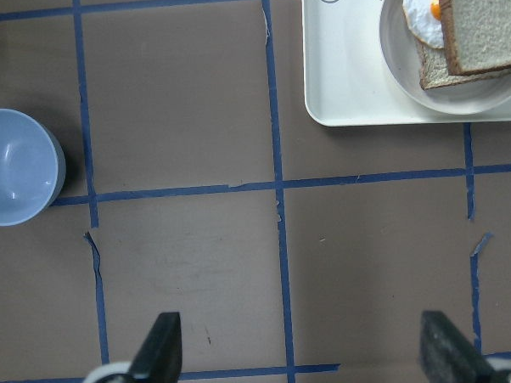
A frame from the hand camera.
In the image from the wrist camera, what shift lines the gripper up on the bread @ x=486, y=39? The in-plane displacement between the gripper axis and the bread @ x=486, y=39 amounts to 9.4 in to the right and 7.4 in up.
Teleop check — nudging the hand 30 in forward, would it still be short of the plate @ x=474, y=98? no
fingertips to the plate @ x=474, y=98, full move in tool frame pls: The hand-frame displacement from the fingertips to the plate @ x=474, y=98 is 9.6 in to the right, 4.9 in up and 13.3 in forward.
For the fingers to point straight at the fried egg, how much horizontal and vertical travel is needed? The horizontal and vertical correction to target the fried egg is 6.7 in to the right and 9.3 in up.
